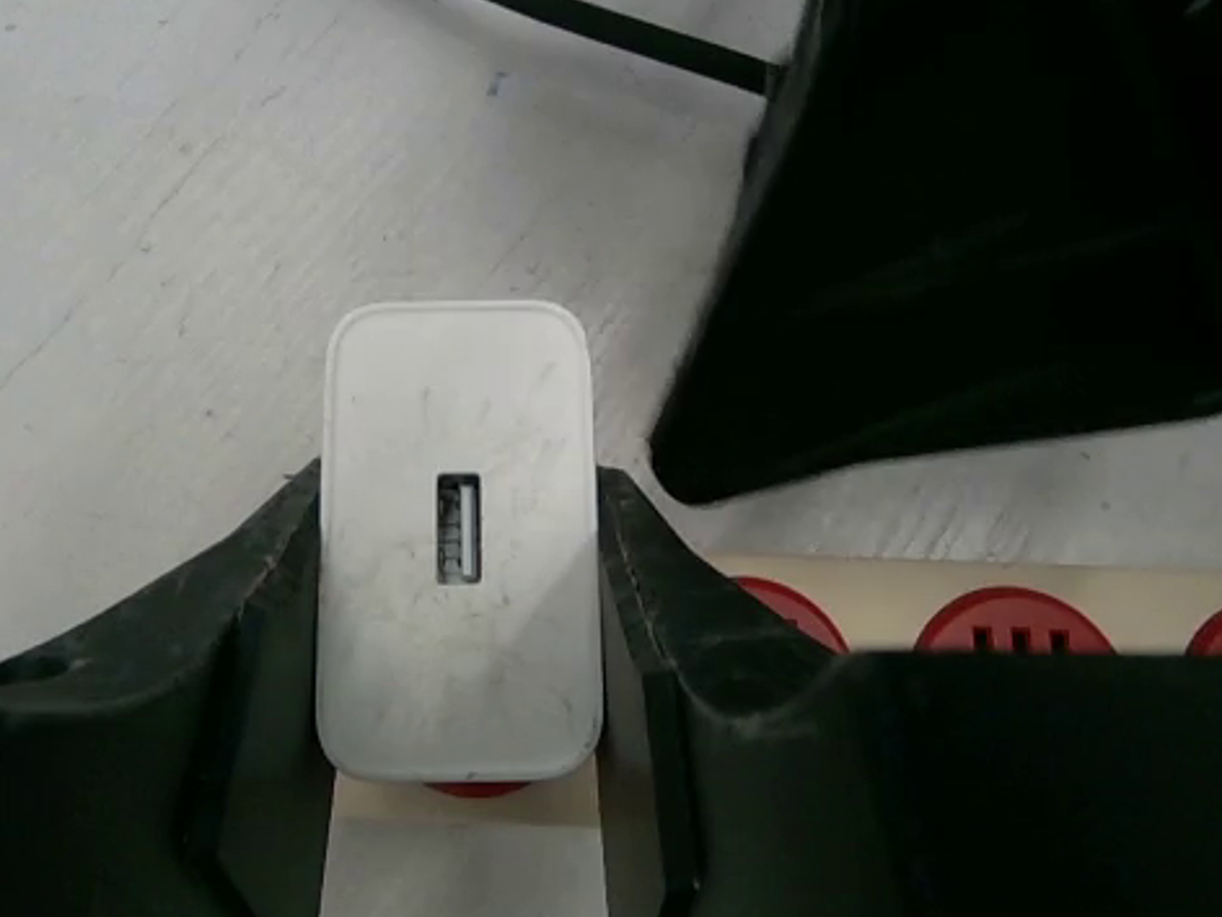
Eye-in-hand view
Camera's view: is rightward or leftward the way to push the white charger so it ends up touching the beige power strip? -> rightward
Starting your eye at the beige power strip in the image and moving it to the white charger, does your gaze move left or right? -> left
